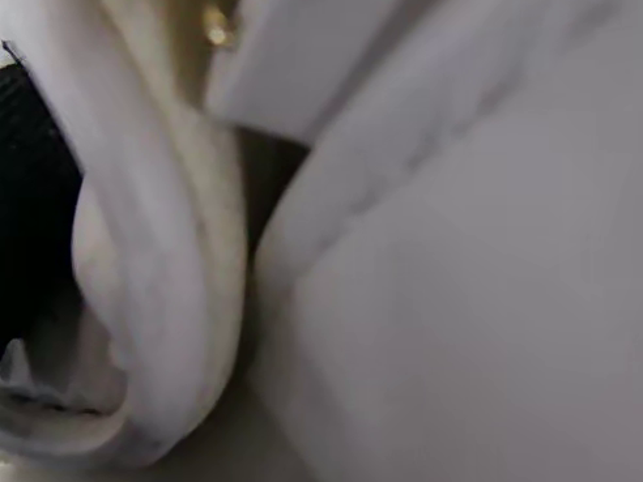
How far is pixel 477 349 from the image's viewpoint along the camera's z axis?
0.081 m

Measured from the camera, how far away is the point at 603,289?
76 millimetres

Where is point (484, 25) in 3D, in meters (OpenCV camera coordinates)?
(0.016, -0.021, 0.070)

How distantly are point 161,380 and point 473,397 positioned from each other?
0.037m

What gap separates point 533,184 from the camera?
7.5cm

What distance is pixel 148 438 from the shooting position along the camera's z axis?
9.2cm

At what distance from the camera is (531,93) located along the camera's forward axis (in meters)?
0.073

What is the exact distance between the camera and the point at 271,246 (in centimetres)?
8.5

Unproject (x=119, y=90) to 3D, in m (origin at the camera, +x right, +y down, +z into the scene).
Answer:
(-0.021, -0.016, 0.073)

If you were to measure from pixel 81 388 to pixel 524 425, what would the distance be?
56 mm

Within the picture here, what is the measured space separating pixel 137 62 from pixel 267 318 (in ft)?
0.115

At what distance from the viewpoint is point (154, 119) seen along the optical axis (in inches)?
2.92

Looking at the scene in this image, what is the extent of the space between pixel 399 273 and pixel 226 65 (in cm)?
3.0

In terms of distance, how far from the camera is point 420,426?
85mm

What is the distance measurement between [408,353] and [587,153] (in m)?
0.029

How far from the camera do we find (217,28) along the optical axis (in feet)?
0.253

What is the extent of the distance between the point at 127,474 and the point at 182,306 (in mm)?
30

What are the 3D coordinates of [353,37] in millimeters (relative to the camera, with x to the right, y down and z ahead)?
(3, -21, 74)
